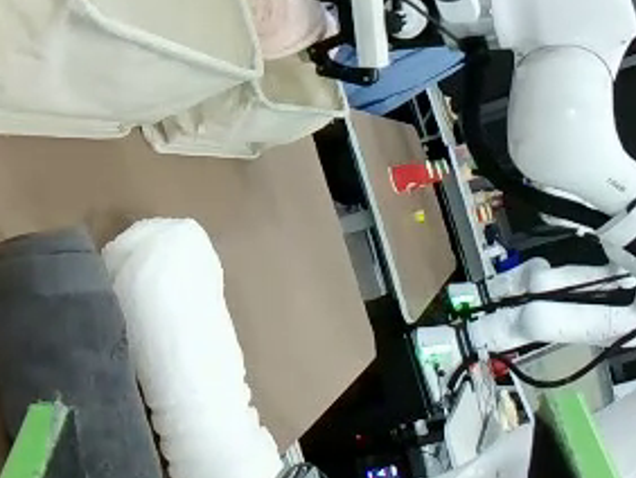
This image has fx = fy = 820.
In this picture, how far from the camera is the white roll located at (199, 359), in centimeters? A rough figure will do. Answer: The white roll located at (199, 359) sits about 56 cm away.
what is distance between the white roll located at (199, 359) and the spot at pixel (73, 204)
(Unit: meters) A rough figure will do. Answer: They're about 0.14 m apart.
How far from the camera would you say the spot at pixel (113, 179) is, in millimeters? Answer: Roughly 630 mm.
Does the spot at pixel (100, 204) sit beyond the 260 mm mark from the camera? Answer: Yep
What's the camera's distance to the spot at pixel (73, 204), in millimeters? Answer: Its depth is about 566 mm.
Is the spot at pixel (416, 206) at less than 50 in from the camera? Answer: Nope
